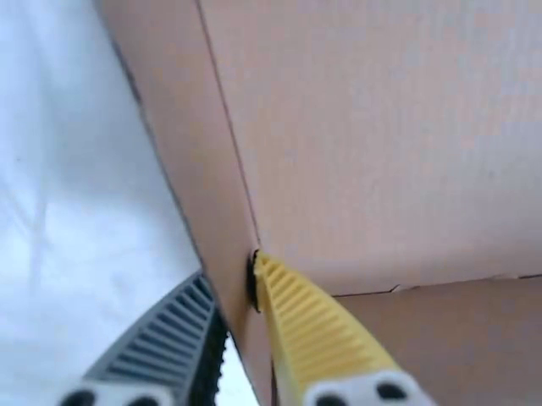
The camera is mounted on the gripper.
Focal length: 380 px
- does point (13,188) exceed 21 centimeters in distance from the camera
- no
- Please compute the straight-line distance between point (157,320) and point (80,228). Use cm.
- About 6.4 centimeters, straight-line.
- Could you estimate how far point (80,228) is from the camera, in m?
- Around 0.139 meters.
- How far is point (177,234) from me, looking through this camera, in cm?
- It's 14.2 centimeters away.
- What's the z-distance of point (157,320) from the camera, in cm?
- Point (157,320) sits about 9.5 centimeters away.
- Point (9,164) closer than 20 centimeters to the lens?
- yes
